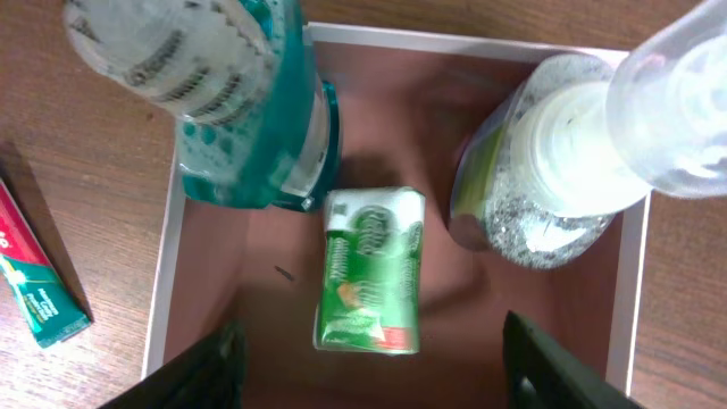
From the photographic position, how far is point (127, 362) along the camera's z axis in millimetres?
247

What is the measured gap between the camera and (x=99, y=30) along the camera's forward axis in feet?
0.22

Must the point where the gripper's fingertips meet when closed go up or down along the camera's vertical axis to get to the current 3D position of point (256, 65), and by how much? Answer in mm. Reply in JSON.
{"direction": "up", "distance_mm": 69}

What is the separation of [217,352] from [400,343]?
0.13 meters

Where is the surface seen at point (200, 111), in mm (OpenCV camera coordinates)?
(-39, -22, 90)

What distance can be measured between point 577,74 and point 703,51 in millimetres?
67

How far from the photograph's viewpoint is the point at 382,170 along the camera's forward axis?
0.783 feet

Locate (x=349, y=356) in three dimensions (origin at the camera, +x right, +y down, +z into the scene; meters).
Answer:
(-0.007, 0.098, 0.235)

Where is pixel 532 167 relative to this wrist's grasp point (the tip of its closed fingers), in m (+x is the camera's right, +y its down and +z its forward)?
(0.053, -0.046, 0.018)

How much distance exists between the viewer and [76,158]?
0.26m

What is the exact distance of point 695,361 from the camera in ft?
0.72

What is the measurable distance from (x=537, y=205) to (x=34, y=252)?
11.99 inches

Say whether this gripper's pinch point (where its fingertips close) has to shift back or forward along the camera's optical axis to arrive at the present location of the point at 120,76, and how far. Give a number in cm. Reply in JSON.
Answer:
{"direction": "back", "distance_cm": 2.1}

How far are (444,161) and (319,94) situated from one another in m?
0.11

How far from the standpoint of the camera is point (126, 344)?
9.76 inches

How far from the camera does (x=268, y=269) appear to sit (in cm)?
24.2

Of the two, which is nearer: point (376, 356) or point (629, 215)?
point (629, 215)

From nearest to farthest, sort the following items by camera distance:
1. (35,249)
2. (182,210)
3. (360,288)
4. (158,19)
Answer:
(158,19) < (182,210) < (360,288) < (35,249)

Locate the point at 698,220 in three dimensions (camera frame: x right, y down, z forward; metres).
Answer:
(0.208, 0.011, 0.225)

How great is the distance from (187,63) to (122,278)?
231 millimetres

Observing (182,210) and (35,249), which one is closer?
(182,210)

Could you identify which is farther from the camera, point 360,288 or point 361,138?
point 361,138

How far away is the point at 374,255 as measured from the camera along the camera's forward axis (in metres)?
0.20

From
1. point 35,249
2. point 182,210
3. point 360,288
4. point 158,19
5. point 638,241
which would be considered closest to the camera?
point 158,19

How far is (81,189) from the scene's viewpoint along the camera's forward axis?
255mm

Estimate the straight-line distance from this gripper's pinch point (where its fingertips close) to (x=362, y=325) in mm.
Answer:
103
